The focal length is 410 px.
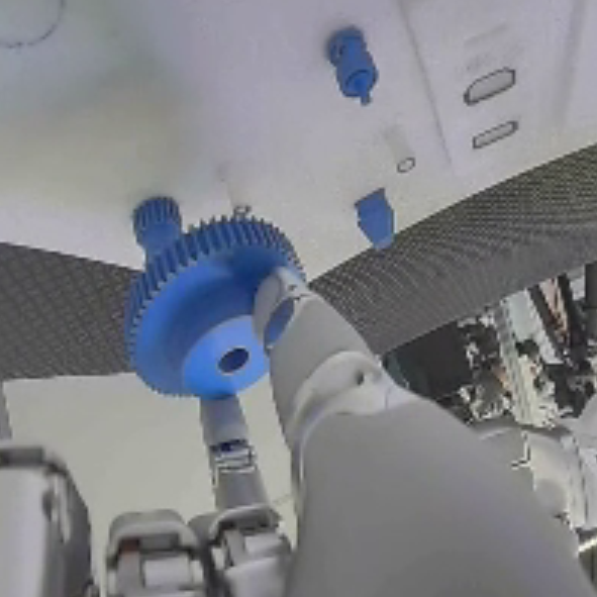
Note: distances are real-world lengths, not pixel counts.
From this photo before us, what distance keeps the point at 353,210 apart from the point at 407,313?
0.30 meters

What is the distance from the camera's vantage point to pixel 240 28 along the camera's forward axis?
13.2 cm

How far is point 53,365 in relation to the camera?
301 mm

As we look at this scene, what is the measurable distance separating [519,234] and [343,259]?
0.19 m

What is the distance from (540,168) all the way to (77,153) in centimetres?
28.1

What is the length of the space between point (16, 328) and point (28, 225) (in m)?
0.10

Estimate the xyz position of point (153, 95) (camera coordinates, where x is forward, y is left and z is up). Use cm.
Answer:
(14.2, 5.1, 6.0)

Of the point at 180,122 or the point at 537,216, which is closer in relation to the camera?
the point at 180,122

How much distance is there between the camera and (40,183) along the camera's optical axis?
0.15 m

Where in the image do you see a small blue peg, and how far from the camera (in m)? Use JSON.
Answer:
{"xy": [353, 59], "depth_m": 0.145}

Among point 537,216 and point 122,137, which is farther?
point 537,216

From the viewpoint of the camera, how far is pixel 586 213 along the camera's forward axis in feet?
1.17

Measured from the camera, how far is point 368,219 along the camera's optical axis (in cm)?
24.3

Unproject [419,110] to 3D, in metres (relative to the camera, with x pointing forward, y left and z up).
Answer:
(0.193, -0.056, 0.075)

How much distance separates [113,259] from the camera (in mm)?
219

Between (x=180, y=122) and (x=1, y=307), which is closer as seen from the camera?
(x=180, y=122)

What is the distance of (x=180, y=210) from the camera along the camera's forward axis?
20.6cm

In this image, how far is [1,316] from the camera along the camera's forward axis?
0.22m

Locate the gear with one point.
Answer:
(207, 313)
